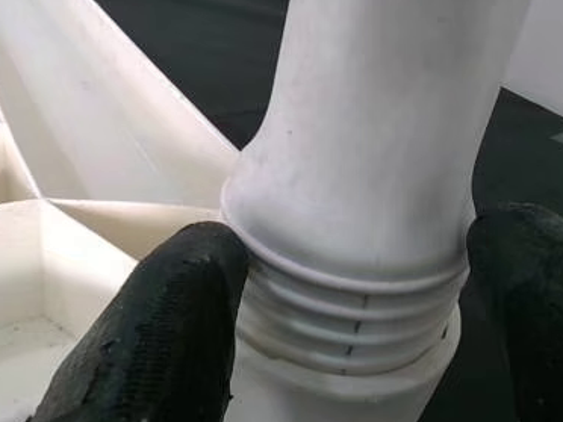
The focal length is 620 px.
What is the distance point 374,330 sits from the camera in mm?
106

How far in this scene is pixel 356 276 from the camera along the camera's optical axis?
3.99 inches

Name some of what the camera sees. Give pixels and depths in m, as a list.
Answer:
- threaded socket [338, 395]: 0.113 m

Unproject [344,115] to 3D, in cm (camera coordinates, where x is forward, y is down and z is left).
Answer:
(9.2, -1.4, -1.0)

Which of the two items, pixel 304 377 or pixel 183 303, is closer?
pixel 183 303

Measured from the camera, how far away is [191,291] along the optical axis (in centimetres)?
7.9

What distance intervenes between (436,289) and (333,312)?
1.9 centimetres

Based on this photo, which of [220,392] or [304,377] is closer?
[220,392]

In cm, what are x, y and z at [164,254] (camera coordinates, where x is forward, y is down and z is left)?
(8.9, 0.6, 1.7)

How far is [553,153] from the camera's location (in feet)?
1.210

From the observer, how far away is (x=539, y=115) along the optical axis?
417 millimetres

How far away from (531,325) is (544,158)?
322 millimetres

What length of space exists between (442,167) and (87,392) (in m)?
0.061

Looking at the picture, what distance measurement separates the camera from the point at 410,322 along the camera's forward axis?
10.8 cm

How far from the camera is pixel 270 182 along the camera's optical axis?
103mm

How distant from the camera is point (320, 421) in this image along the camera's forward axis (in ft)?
0.392

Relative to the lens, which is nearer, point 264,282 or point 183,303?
point 183,303

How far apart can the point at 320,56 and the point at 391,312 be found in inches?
1.75
